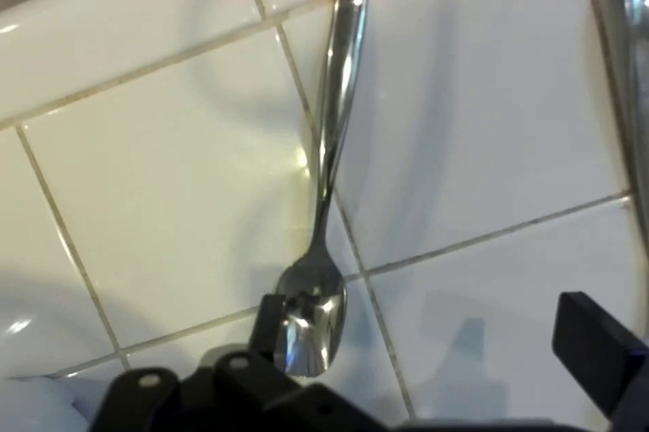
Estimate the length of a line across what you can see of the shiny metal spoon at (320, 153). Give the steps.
Actual size ≈ 14.0 cm
Endpoints: (305, 376), (330, 27)
Size in pixels = √((330 - 305)² + (376 - 27)²) = 350 px
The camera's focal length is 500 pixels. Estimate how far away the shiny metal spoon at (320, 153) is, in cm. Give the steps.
Distance from the camera = focal length × actual size / size in pixels = 500 × 14.0 / 350 = 20.0 cm
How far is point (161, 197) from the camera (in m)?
0.207
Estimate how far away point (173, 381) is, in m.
0.108
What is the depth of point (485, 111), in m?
0.193
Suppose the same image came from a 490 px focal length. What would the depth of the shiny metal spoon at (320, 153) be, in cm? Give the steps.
Distance from the camera = focal length × actual size / size in pixels = 490 × 14.0 / 350 = 19.6 cm
